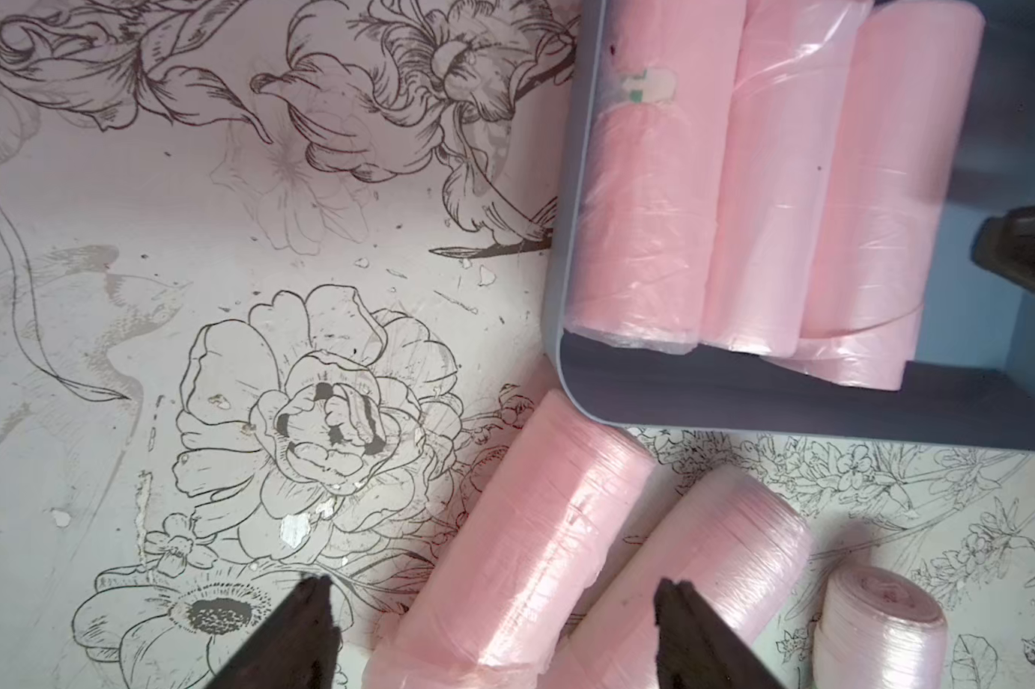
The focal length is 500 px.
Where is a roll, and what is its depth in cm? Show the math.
Position in the image: (450, 678)
Edge pixels: (438, 563), (556, 640)
Span in pixels = sqrt((556 - 438)^2 + (640 - 563)^2) = 141 px
Real span ≈ 4.9 cm
Distance = focal length * real span / span in pixels = 500 * 4.9 / 141 = 17.4 cm
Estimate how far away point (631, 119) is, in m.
0.159
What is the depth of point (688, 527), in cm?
21.0
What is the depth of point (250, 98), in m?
0.175
